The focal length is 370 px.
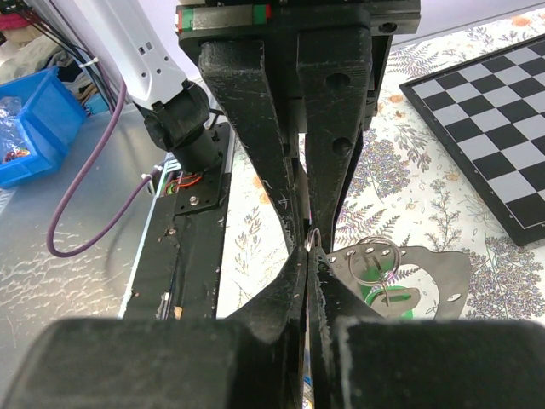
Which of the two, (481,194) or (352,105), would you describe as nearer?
(352,105)

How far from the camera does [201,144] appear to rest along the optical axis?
560 millimetres

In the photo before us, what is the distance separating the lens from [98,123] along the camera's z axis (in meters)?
0.85

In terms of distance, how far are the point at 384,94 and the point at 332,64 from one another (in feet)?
1.70

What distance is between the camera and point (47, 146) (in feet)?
2.44

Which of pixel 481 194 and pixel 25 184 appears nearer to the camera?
pixel 481 194

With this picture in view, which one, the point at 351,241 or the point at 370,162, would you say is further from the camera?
the point at 370,162

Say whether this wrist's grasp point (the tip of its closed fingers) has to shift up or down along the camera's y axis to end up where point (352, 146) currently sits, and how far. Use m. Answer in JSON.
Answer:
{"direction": "up", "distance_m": 0.043}

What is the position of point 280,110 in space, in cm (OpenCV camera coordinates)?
(0.3, -3.5, 13.8)

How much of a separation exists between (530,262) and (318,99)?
33.0cm

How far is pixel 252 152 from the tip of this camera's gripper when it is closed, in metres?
0.05

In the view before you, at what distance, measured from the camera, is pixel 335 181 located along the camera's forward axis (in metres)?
0.15

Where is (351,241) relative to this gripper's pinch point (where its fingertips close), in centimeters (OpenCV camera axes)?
(7.8, 2.3, 27.5)

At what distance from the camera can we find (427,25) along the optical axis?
72.5cm

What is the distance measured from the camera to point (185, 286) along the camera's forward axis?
0.47 metres

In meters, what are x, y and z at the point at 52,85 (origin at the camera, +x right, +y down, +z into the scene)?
(-0.447, -0.243, 0.798)

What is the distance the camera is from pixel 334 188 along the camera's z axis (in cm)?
15.4

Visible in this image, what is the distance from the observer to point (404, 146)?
491 mm

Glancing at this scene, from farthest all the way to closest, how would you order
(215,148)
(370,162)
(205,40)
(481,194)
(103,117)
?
(103,117) > (215,148) > (370,162) > (481,194) > (205,40)

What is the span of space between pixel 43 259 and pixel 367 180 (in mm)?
499

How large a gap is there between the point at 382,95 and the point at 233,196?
288mm

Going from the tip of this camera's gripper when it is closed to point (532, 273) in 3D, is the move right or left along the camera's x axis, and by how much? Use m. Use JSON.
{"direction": "right", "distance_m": 0.234}

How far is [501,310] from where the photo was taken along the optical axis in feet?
1.04

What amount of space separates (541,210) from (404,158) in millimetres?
178

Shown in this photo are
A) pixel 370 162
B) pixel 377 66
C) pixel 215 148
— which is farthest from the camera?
pixel 215 148

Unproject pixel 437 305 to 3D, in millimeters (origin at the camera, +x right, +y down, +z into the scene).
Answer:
(159, 98, 340)

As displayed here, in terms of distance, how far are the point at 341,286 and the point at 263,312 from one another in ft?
0.08
